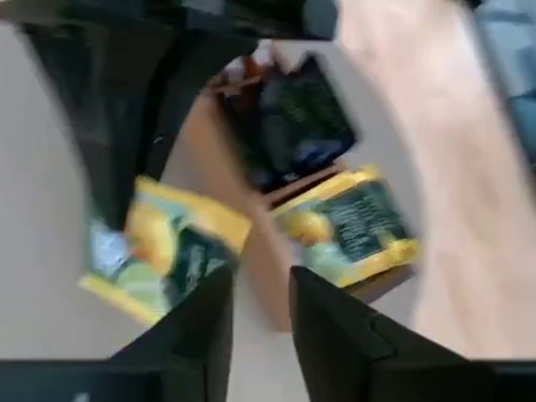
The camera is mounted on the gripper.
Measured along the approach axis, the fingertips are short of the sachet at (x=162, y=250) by 3.4 centimeters.
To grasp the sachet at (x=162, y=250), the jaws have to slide left.
